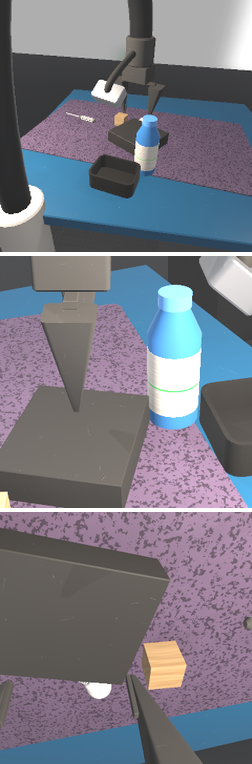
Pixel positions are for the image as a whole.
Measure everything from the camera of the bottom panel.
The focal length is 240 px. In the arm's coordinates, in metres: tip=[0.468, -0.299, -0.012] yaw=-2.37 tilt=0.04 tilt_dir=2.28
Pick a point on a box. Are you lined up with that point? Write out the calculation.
Box: at (57, 605)
Where the gripper would land: (71, 623)
Gap right in the picture ≈ -0.008 m
Gap up in the picture ≈ 0.016 m
Picture right, in the arm's axes = (cos(yaw), sin(yaw)) = (cos(-2.37), sin(-2.37)) = (-0.717, -0.697)
Picture up, in the arm's axes = (-sin(yaw), cos(yaw)) = (0.697, -0.717)
Move = gap right × picture right + gap up × picture up = -0.008 × (-0.717, -0.697) + 0.016 × (0.697, -0.717) = (0.017, -0.006) m
Goal = tip + move = (0.468, -0.299) + (0.017, -0.006) = (0.485, -0.305) m
Length of the move = √(0.017² + (-0.006)²) = 0.018 m
Lined up (within 0.02 m)? 0.018 < 0.02, so yes
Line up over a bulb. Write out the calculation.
Bulb: at (97, 689)
Where the gripper would land: (71, 623)
Gap right in the picture ≈ 0.019 m
Gap up in the picture ≈ -0.094 m
Picture right, in the arm's axes = (cos(yaw), sin(yaw)) = (cos(-2.37), sin(-2.37)) = (-0.717, -0.697)
Picture up, in the arm's axes = (-sin(yaw), cos(yaw)) = (0.697, -0.717)
Move = gap right × picture right + gap up × picture up = 0.019 × (-0.717, -0.697) + (-0.094) × (0.697, -0.717) = (-0.079, 0.054) m
Goal = tip + move = (0.468, -0.299) + (-0.079, 0.054) = (0.389, -0.245) m
Length of the move = √((-0.079)² + 0.054²) = 0.096 m
Lined up before moving (within 0.02 m)? 0.096 ≥ 0.02, so no
